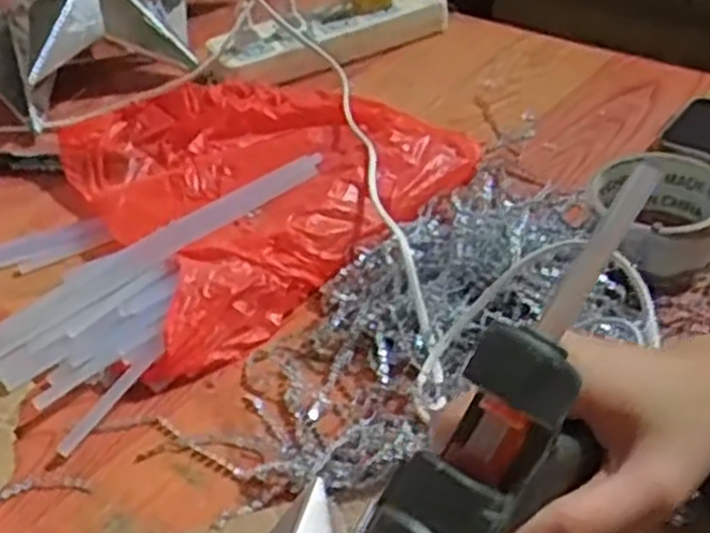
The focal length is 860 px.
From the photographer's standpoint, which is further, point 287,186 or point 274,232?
point 287,186

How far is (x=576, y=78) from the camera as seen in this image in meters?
0.75

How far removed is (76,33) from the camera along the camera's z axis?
77.9 cm

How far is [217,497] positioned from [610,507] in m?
0.23

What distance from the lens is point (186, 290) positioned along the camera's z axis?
51.8 cm

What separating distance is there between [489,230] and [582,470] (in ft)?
0.92

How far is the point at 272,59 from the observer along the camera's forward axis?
2.636 ft

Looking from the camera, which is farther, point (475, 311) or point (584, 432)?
point (475, 311)

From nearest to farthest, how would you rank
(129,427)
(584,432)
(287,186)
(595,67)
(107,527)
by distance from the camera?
1. (584,432)
2. (107,527)
3. (129,427)
4. (287,186)
5. (595,67)

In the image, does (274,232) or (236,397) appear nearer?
(236,397)

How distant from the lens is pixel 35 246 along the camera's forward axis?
609 millimetres

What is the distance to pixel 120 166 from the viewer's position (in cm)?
68.5

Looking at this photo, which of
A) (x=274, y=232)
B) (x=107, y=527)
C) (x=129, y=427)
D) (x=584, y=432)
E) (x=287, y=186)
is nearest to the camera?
(x=584, y=432)

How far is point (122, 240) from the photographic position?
60.0 cm

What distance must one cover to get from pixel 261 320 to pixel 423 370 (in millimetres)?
115

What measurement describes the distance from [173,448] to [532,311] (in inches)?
8.51

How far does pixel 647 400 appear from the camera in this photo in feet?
0.91

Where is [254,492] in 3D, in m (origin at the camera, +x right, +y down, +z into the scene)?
(-0.051, 0.115, 0.434)

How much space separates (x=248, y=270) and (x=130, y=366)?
0.309 ft

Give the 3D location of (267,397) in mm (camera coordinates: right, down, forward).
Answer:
(-49, 74, 486)

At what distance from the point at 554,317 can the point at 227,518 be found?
227 millimetres

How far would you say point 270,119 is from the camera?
2.274ft

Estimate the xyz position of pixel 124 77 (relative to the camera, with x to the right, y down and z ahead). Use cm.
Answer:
(-23.1, -18.9, 85.6)
